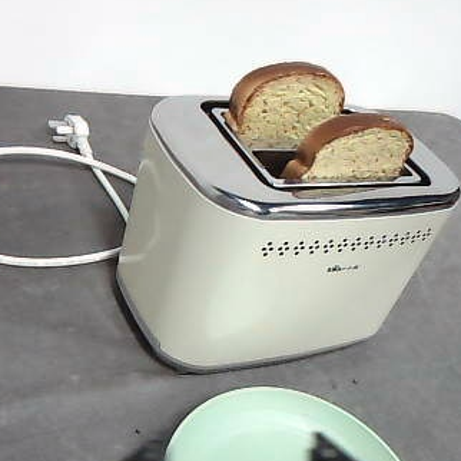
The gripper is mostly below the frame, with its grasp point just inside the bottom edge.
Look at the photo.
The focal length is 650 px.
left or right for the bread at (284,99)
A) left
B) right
B
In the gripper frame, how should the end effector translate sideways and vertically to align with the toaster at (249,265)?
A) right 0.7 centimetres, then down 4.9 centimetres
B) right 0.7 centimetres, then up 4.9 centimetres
A
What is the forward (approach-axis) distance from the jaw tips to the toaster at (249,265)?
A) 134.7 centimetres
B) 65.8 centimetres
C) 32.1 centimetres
C
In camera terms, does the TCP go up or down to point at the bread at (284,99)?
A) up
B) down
A
